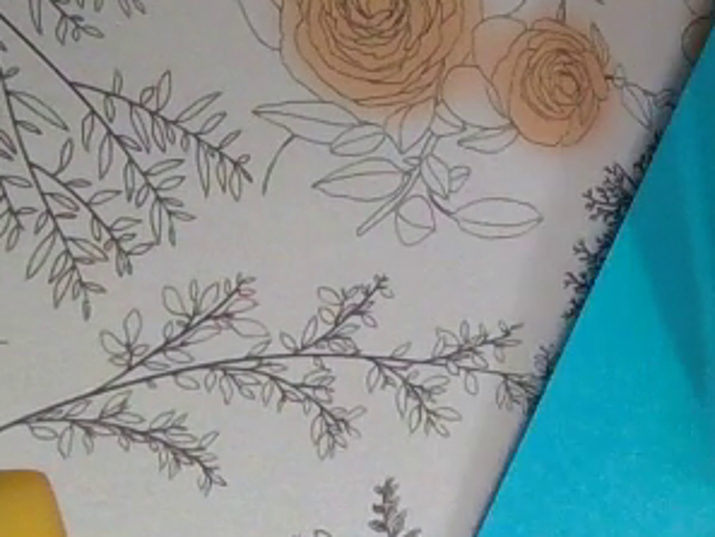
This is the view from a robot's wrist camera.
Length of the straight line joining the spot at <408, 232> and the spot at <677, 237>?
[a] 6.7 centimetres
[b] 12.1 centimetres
a
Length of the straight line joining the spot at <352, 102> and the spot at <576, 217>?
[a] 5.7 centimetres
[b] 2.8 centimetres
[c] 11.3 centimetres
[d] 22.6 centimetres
a
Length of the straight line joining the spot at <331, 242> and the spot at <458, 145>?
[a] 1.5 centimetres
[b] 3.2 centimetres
b
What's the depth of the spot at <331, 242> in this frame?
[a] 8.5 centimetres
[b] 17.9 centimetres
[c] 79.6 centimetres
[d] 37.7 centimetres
b
